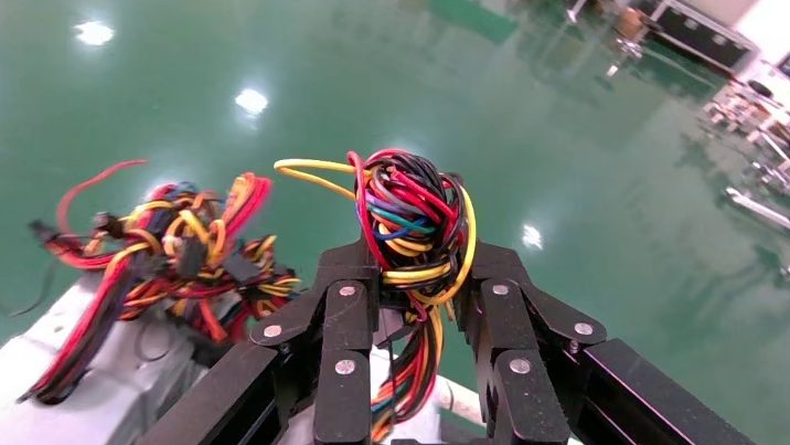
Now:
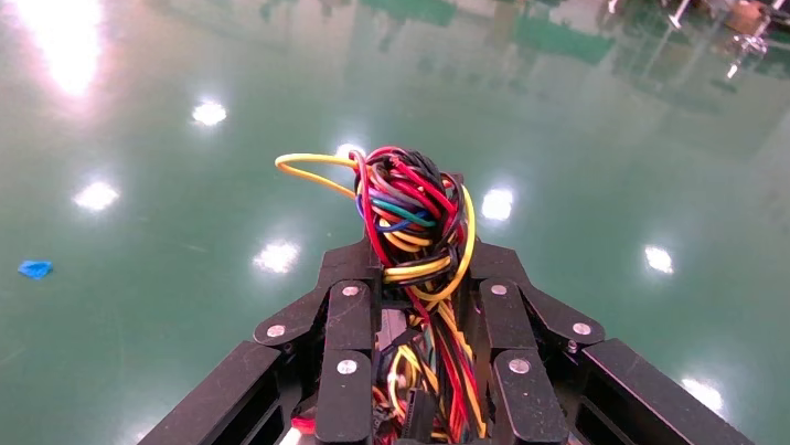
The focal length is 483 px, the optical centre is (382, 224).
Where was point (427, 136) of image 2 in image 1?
[327, 89]
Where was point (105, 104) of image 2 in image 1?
out of view
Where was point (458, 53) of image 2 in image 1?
[370, 12]
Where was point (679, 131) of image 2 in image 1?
[560, 118]
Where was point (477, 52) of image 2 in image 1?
[389, 14]
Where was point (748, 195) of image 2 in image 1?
[606, 182]
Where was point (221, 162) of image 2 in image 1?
[100, 85]
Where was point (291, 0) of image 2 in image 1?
out of view
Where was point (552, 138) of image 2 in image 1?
[446, 108]
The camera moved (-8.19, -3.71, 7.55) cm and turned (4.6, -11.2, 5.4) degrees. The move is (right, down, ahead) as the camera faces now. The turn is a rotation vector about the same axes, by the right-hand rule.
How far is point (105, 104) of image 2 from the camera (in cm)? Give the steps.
Same point in image 1: out of view, so can't triangulate
Depth ≈ 209.0 cm
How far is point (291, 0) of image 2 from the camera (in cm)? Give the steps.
Same point in image 1: out of view, so can't triangulate
Depth ≈ 356.4 cm
